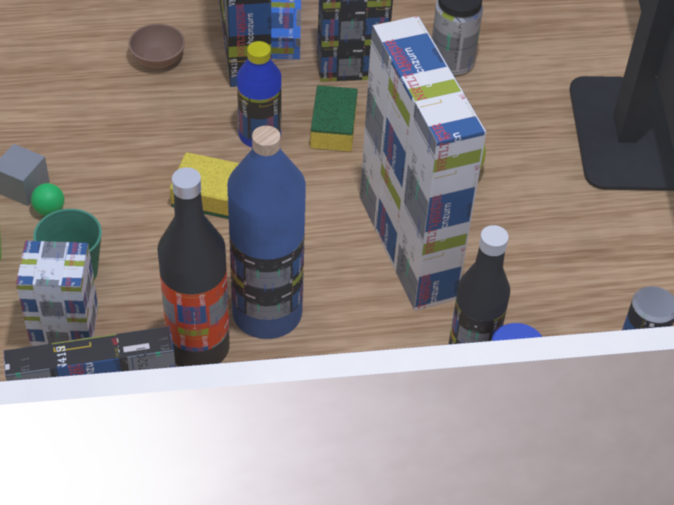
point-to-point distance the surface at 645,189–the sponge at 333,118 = 0.44 metres
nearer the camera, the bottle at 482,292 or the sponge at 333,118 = the bottle
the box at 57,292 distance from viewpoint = 1.55 metres
